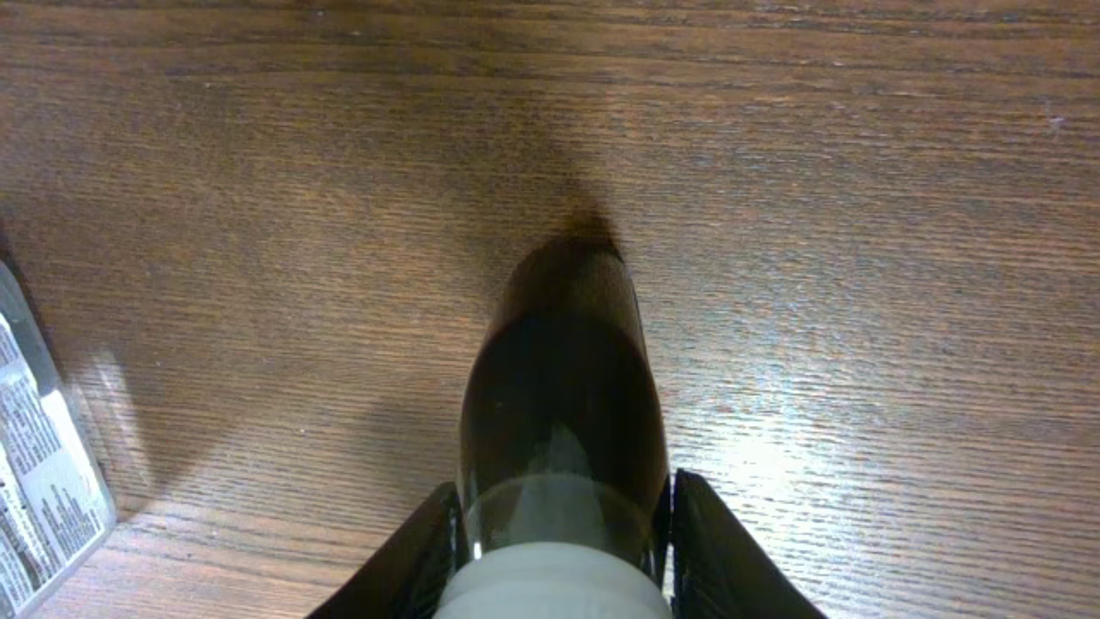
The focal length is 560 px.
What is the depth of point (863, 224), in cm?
13.4
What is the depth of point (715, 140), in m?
0.130
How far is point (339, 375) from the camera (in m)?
0.164
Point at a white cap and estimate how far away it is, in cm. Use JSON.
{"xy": [547, 578], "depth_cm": 6.4}
